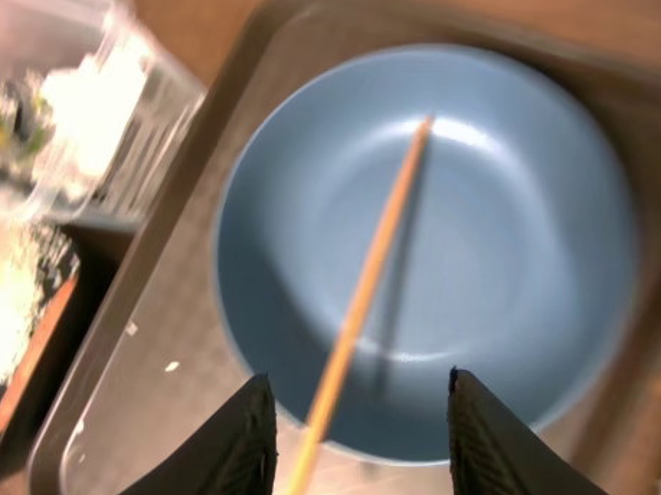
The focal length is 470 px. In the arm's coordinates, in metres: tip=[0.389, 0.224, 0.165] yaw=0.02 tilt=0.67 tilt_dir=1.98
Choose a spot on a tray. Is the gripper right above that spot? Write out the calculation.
Tray: at (159, 373)
Spot straight below the gripper: (441, 362)
Offset right in the image ≈ -0.182 m
Offset up in the image ≈ -0.012 m
Image right, in the arm's axes = (cos(yaw), sin(yaw)) = (cos(0.02), sin(0.02)) = (1.000, 0.020)
Image up, in the arm's axes = (-sin(yaw), cos(yaw)) = (-0.020, 1.000)
Move = offset right · image right + offset up · image up = -0.182 · (1.000, 0.020) + (-0.012) · (-0.020, 1.000) = (-0.182, -0.016) m
Target = tip + move = (0.389, 0.224) + (-0.182, -0.016) = (0.207, 0.208) m
Distance to move = √((-0.182)² + (-0.016)²) = 0.183 m
Lined up (within 0.02 m)? 0.183 ≥ 0.02, so no
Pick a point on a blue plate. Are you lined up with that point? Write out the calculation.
Blue plate: at (501, 302)
Spot straight below the gripper: (441, 362)
Offset right in the image ≈ 0.033 m
Offset up in the image ≈ 0.031 m
Image right, in the arm's axes = (cos(yaw), sin(yaw)) = (cos(0.02), sin(0.02)) = (1.000, 0.020)
Image up, in the arm's axes = (-sin(yaw), cos(yaw)) = (-0.020, 1.000)
Move = offset right · image right + offset up · image up = 0.033 · (1.000, 0.020) + 0.031 · (-0.020, 1.000) = (0.032, 0.032) m
Target = tip + move = (0.389, 0.224) + (0.032, 0.032) = (0.421, 0.256) m
Distance to move = √(0.032² + 0.032²) = 0.045 m
Lined up (within 0.02 m)? 0.045 ≥ 0.02, so no
